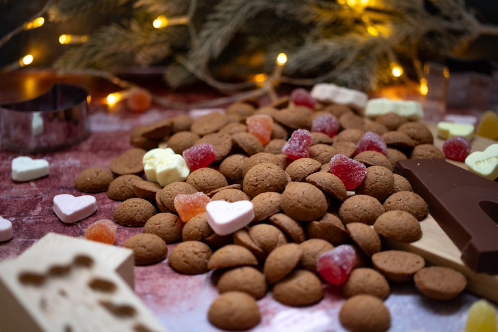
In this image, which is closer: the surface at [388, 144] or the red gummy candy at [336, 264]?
the red gummy candy at [336, 264]
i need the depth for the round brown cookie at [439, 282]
11.7 inches
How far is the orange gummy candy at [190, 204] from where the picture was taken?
13.1 inches
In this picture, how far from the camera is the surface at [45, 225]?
13.5 inches
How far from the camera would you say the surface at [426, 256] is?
12.4 inches
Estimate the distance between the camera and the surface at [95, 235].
12.7 inches
